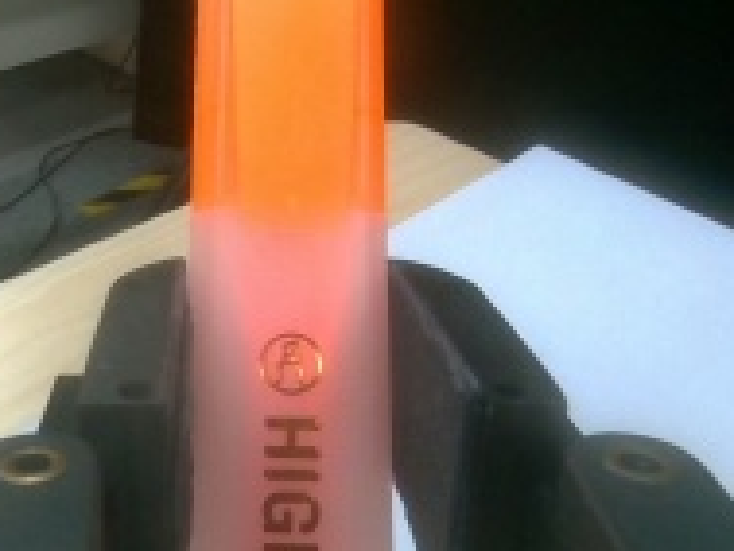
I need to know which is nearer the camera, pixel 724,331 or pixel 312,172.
Pixel 312,172.

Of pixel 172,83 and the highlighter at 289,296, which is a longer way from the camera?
Pixel 172,83.

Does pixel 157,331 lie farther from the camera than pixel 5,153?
No.

